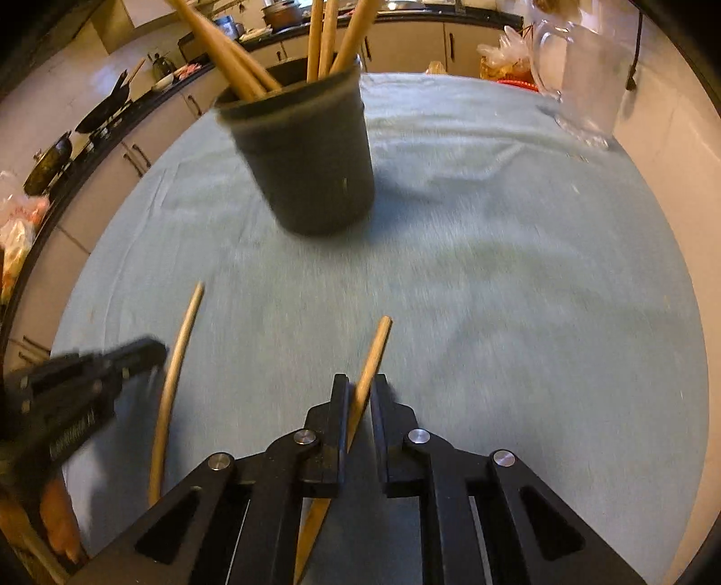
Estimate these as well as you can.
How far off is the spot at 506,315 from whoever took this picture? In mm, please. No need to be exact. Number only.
131
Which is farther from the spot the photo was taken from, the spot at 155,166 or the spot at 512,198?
spot at 155,166
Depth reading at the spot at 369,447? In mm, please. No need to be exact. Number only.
117
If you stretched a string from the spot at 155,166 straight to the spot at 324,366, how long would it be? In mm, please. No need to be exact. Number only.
446
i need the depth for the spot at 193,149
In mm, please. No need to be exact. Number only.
300
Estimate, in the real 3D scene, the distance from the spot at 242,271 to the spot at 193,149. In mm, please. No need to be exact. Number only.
289
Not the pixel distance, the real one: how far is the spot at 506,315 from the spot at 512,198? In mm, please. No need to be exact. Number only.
95
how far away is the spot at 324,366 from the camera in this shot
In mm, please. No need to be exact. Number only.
138
